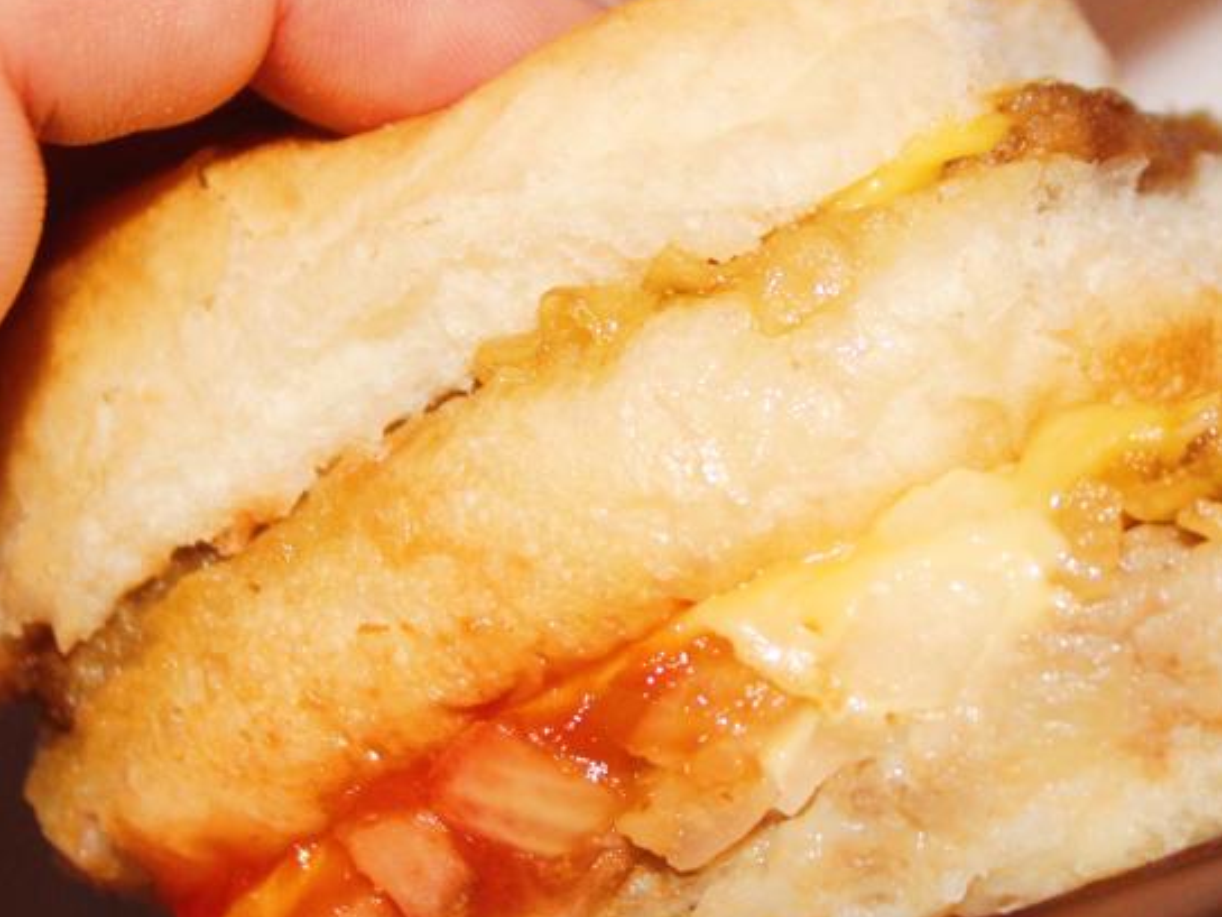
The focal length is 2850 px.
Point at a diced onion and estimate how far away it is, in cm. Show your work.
Pixel: (519, 794)
Opposite edges: (436, 765), (611, 823)
Size in the image = √((611 - 436)² + (823 - 765)²) = 184 px
True size ≈ 1.1 cm
Depth = focal length · true size / size in the image = 2850 · 1.1 / 184 = 17.0 cm
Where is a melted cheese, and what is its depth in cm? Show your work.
Pixel: (929, 577)
Opposite edges: (772, 680), (1207, 402)
Size in the image = √((1207 - 772)² + (680 - 402)²) = 516 px
True size ≈ 2.9 cm
Depth = focal length · true size / size in the image = 2850 · 2.9 / 516 = 16.0 cm
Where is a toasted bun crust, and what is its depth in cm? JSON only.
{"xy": [429, 261], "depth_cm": 16.6}
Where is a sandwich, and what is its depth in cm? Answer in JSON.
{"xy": [725, 519], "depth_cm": 15.9}
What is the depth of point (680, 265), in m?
0.163
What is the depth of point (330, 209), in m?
0.170
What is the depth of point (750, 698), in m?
0.158
